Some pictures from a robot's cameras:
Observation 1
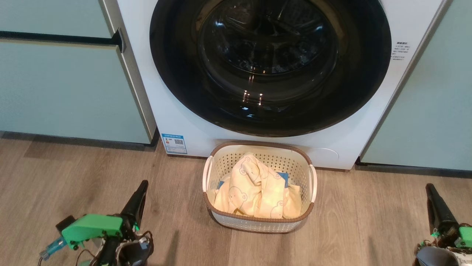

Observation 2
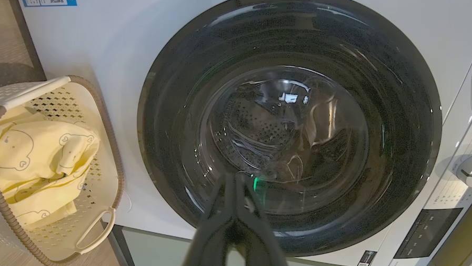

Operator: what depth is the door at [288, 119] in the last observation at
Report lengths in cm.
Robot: Around 45.0 cm.
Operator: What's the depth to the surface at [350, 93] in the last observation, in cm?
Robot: Depth: 38.5 cm.
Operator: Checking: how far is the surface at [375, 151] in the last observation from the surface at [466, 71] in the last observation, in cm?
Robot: I'd say 15.8 cm.
